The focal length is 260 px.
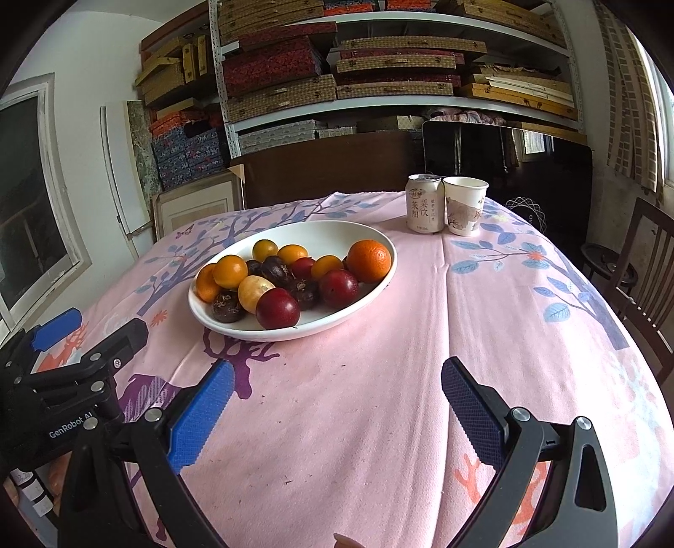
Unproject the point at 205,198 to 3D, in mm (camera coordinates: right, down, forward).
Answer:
(-691, -462, 1162)

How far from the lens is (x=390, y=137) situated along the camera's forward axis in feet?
3.22

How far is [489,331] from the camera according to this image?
20.6 centimetres

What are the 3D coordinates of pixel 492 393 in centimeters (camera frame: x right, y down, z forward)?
(5.5, 3.8, 7.6)

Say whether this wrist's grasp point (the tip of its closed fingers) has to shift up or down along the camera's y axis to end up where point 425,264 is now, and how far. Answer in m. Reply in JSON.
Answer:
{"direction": "up", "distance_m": 0.067}

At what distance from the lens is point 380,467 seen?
0.13 meters

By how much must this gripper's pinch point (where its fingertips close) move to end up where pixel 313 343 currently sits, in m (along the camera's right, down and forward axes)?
(-0.025, 0.015, 0.107)

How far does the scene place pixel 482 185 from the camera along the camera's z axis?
1.126 feet

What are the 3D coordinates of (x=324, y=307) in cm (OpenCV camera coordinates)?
(-1.5, 2.1, 26.3)

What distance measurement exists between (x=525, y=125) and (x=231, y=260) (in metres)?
1.32

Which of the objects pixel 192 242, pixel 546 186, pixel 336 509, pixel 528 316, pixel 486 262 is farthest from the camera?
pixel 546 186

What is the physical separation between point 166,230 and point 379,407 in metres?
1.53

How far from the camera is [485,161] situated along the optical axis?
2.908 feet

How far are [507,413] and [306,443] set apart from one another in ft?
0.45

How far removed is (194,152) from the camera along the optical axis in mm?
1167

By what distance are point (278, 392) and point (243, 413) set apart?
0.04 m

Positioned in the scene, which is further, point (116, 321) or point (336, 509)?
point (116, 321)

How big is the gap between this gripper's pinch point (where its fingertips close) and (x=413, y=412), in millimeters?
79

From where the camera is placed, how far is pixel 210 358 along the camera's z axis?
23.2 centimetres

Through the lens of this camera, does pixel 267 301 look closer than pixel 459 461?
No

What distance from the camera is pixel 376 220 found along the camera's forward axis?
1.519 feet

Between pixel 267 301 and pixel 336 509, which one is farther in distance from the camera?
pixel 267 301

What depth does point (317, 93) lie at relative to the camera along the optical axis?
91.3cm

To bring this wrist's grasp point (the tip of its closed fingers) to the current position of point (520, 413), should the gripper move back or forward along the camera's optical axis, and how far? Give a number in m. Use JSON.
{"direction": "back", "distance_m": 0.067}

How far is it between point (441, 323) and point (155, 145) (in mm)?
1779

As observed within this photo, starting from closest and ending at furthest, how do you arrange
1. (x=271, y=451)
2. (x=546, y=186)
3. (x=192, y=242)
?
(x=271, y=451) → (x=192, y=242) → (x=546, y=186)

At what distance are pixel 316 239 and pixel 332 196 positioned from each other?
0.26 meters
